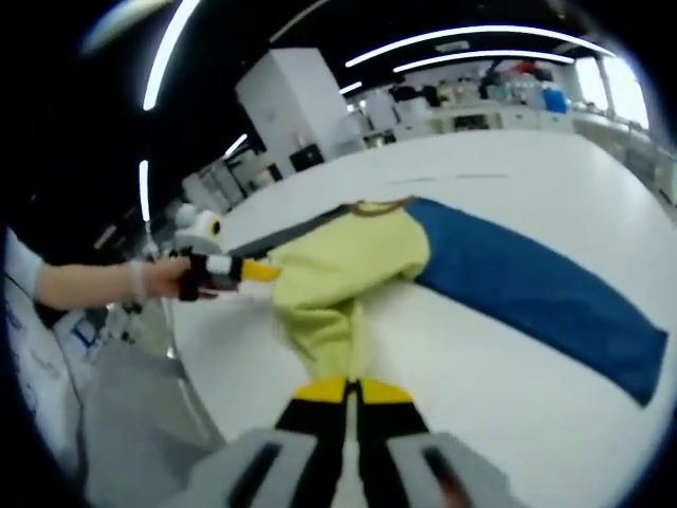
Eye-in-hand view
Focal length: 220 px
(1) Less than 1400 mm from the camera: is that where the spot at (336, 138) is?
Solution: no
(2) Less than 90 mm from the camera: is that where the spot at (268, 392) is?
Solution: no
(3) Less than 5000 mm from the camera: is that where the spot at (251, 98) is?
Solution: yes
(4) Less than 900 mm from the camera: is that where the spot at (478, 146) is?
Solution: yes
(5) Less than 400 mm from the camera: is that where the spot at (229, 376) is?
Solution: yes
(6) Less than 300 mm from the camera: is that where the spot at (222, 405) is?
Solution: yes
